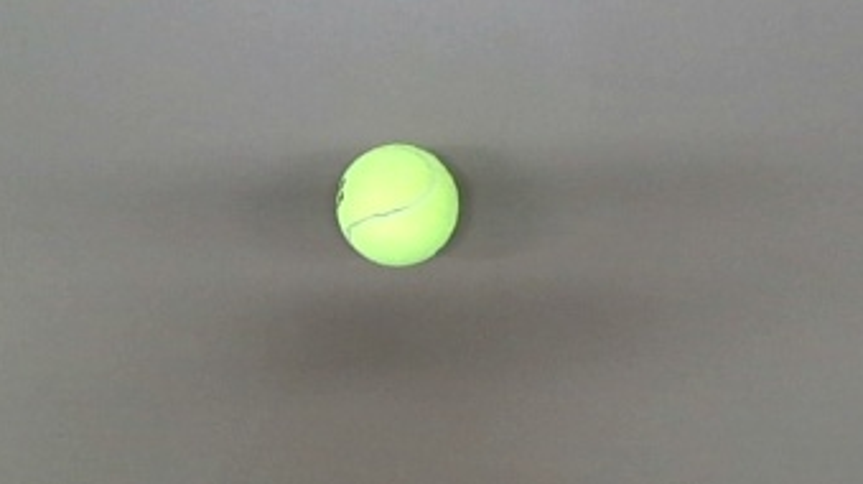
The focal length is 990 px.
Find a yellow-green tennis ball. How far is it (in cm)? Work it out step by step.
Pixel: (398, 192)
Opposite edges: (397, 146), (397, 266)
Size in pixels = 266 - 146 = 120 px
Physical size ≈ 6.2 cm
Depth = focal length * physical size / size in pixels = 990 * 6.2 / 120 = 51.1 cm
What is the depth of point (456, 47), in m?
0.545
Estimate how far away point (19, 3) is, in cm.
54.4
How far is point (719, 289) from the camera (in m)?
0.565
